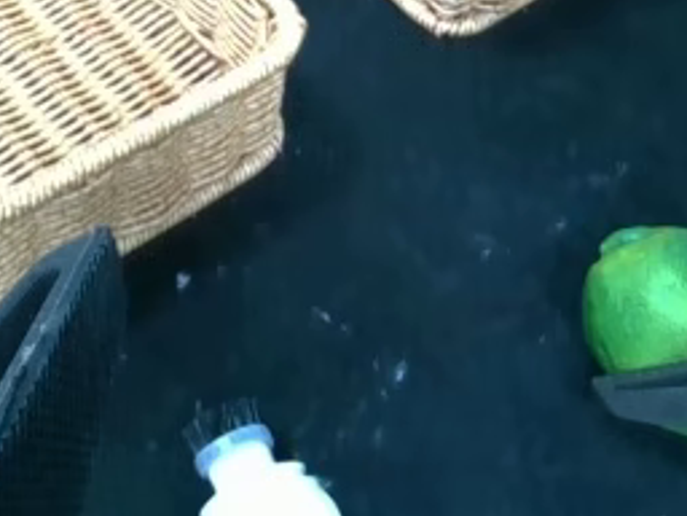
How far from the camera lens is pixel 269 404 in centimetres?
31.7

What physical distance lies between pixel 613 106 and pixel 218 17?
192mm

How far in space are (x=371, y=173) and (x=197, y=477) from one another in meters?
0.149

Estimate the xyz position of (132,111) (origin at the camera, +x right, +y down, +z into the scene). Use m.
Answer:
(-0.088, -0.061, 0.369)

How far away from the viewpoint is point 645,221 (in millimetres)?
383

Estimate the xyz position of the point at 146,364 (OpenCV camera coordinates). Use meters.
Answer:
(-0.071, 0.039, 0.319)

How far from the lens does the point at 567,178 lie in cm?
38.9

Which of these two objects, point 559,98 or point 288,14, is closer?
point 288,14

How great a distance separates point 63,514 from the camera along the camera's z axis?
0.328 feet

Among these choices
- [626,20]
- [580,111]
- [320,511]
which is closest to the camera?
[320,511]

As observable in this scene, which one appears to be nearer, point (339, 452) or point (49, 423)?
point (49, 423)

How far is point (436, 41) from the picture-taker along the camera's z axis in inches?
16.54

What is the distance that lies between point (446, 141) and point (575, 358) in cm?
11.3

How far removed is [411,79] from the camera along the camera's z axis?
0.406 m

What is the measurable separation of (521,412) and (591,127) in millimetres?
152

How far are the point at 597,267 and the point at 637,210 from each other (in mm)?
81

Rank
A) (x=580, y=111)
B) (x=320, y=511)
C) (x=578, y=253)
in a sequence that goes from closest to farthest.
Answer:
(x=320, y=511) < (x=578, y=253) < (x=580, y=111)

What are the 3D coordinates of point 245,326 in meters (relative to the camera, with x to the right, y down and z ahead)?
(-0.037, 0.026, 0.331)

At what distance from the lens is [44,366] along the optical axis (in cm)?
9.5

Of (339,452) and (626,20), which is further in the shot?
(626,20)

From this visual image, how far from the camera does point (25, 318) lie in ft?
0.333

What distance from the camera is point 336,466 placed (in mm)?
309

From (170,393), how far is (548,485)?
0.467 feet
